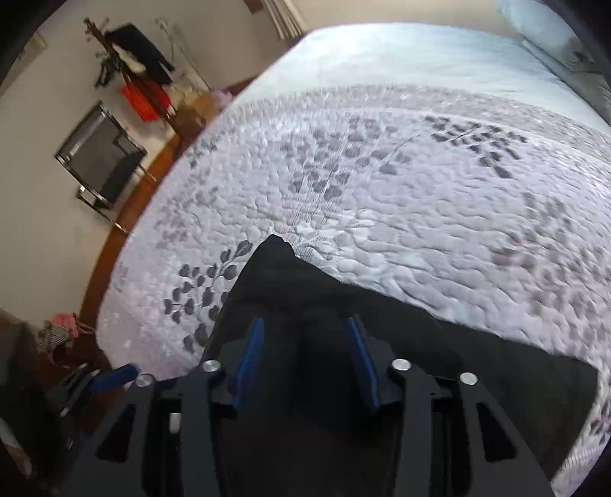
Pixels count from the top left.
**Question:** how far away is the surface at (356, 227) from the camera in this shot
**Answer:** around 0.250 m

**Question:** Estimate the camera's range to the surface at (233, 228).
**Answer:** around 0.313 m

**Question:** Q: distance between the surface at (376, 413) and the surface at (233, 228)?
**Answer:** around 0.294 m

